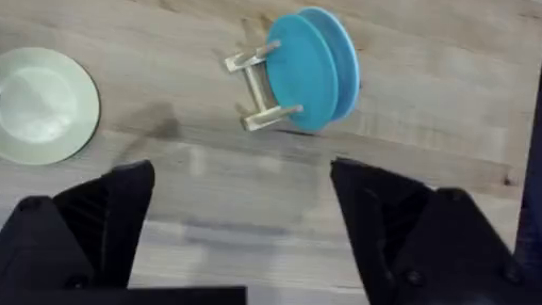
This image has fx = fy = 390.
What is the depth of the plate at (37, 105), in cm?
37.7
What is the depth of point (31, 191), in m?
0.386
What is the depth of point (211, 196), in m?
0.428
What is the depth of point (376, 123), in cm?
47.8
